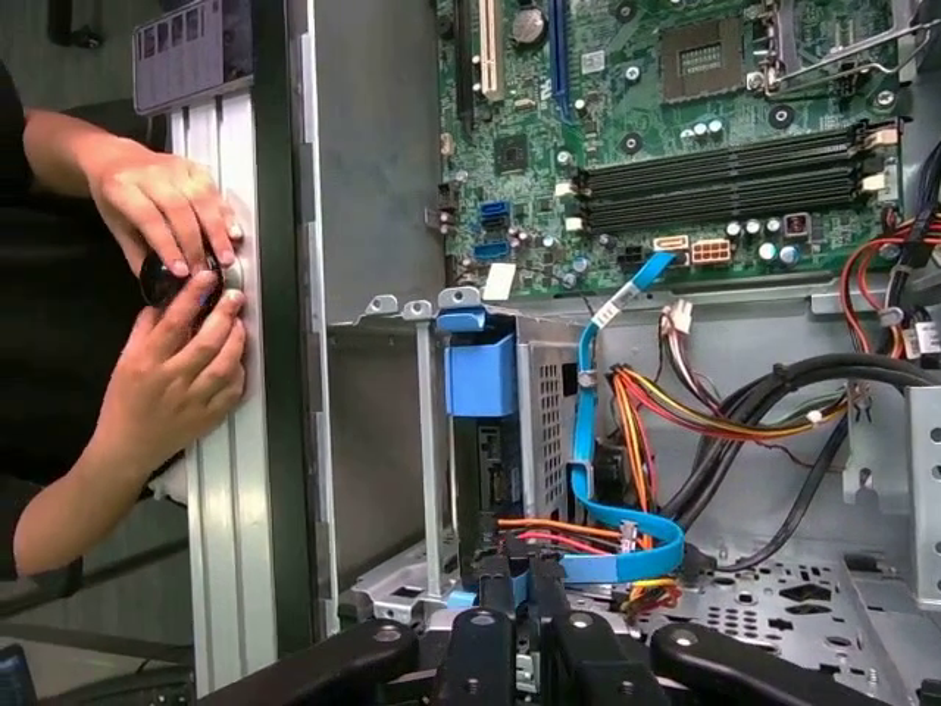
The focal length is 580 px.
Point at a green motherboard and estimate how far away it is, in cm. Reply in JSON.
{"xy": [716, 133], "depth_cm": 30.5}
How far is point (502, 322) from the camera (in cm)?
22.0
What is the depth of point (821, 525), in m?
0.30
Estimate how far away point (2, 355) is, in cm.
54.1
